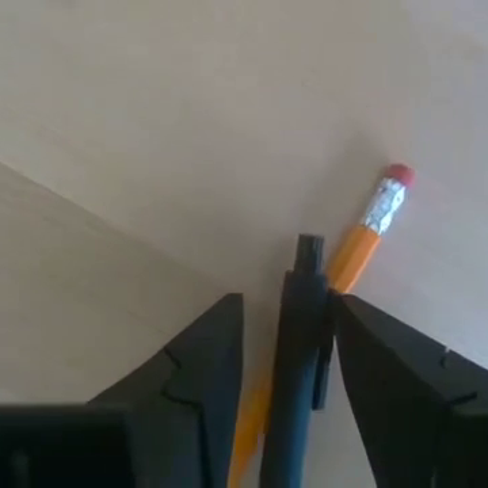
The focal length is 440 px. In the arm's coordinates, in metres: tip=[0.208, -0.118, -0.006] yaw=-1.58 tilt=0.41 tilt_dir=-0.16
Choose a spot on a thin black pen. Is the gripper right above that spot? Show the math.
Thin black pen: pixel (298, 355)
Where the gripper would land: (297, 315)
Gap right in the picture ≈ 0.000 m
Gap up in the picture ≈ -0.010 m
Picture right, in the arm's axes = (cos(yaw), sin(yaw)) = (cos(-1.58), sin(-1.58)) = (-0.009, -1.000)
Picture up, in the arm's axes = (-sin(yaw), cos(yaw)) = (1.000, -0.009)
Move = gap right × picture right + gap up × picture up = 0.000 × (-0.009, -1.000) + (-0.010) × (1.000, -0.009) = (-0.010, 0.000) m
Goal = tip + move = (0.208, -0.118) + (-0.010, 0.000) = (0.198, -0.118) m
Distance to move = √((-0.010)² + 0.000²) = 0.010 m
Lined up (within 0.02 m)? 0.010 < 0.02, so yes
